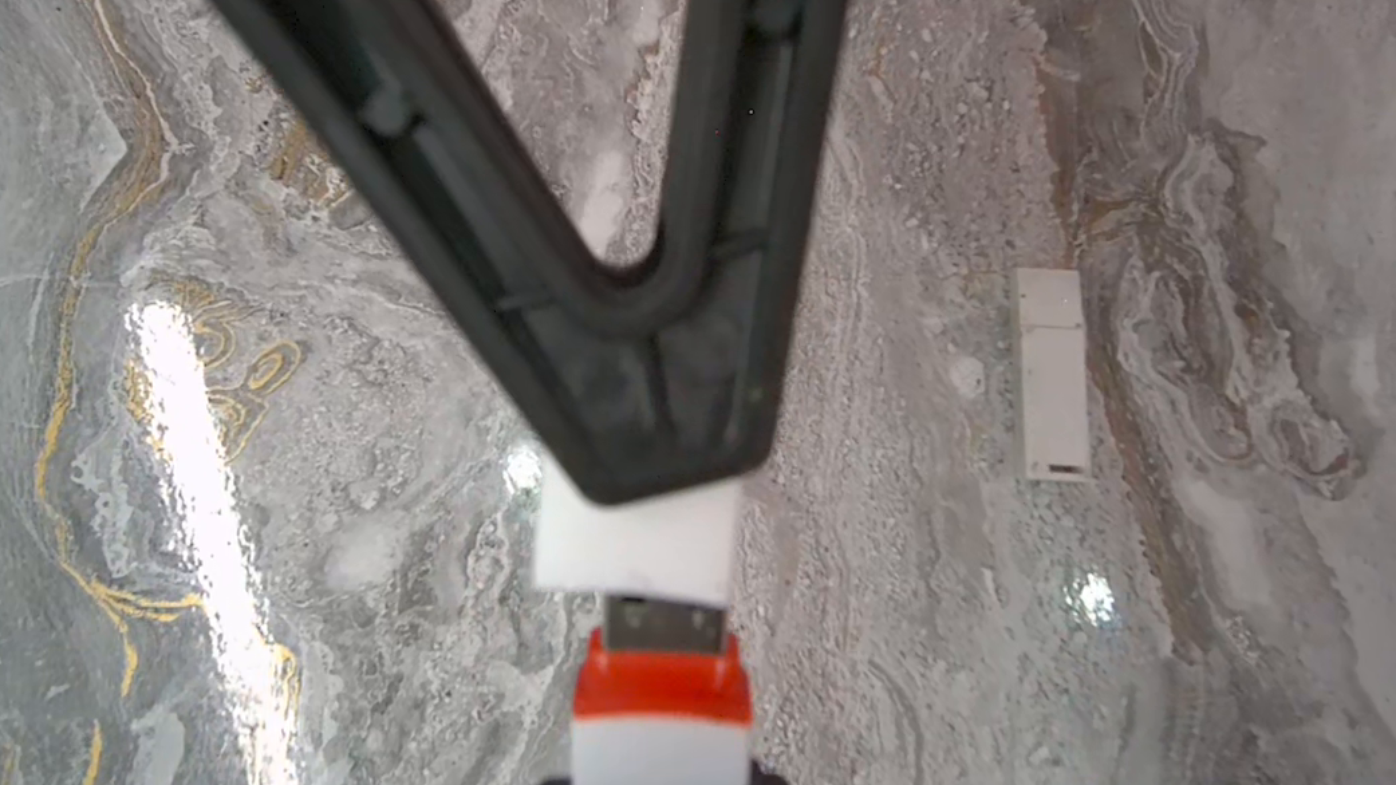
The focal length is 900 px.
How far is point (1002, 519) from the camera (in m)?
0.247
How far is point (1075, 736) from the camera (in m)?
0.236
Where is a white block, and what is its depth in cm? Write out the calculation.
Location: (1045, 287)
Edges: (1049, 270), (1056, 480)
Size in the image = √((1056 - 1049)² + (480 - 270)²) = 210 px
Physical size ≈ 5.4 cm
Distance = focal length × physical size / size in the image = 900 × 5.4 / 210 = 23.1 cm
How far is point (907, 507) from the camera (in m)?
0.247
